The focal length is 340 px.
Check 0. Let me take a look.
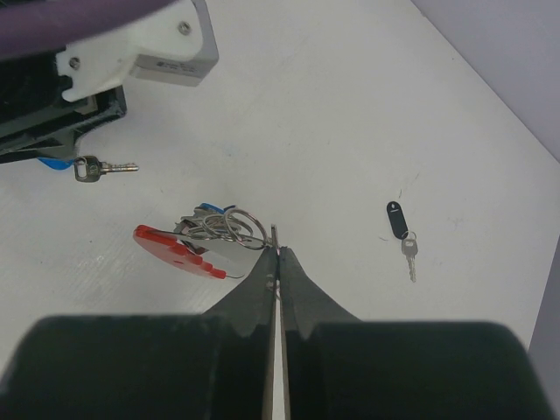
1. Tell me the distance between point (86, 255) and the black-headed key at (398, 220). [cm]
33.9 centimeters
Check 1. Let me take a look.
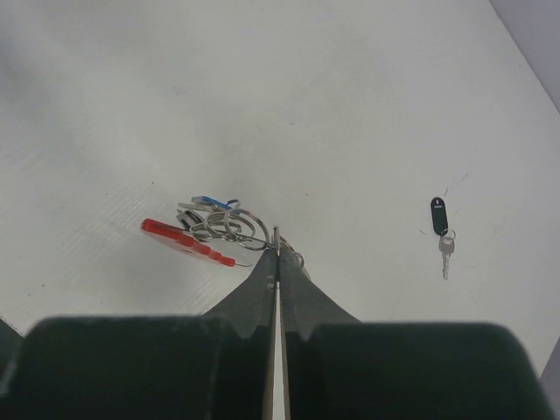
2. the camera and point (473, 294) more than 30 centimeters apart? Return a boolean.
True
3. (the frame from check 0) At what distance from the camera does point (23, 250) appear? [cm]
27.1 centimeters
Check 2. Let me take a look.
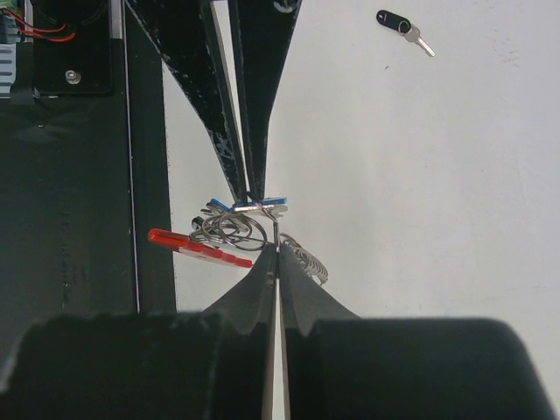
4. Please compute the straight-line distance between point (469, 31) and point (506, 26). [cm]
6.4 centimeters
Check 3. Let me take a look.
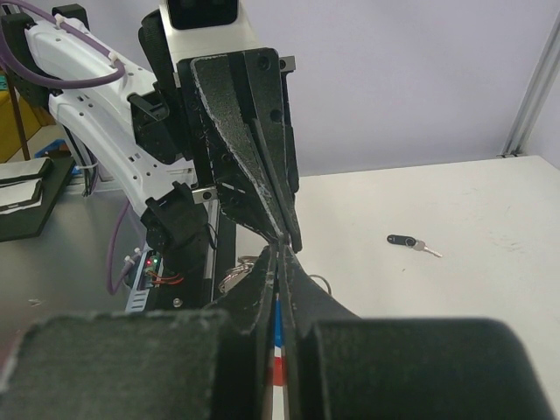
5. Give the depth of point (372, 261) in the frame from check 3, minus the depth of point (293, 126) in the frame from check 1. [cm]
20.0 centimeters
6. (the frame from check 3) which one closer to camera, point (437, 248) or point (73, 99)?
Point (73, 99)
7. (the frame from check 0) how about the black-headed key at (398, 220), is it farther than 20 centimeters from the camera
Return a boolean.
True
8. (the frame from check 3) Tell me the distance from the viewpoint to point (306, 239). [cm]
61.2 centimeters
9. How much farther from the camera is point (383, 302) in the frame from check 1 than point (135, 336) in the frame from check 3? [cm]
35.2 centimeters
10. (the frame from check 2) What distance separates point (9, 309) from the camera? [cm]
30.2 centimeters
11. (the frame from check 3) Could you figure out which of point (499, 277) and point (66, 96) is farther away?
Point (499, 277)
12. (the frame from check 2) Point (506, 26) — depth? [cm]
48.0 centimeters
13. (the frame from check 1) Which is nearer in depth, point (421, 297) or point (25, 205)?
Point (25, 205)
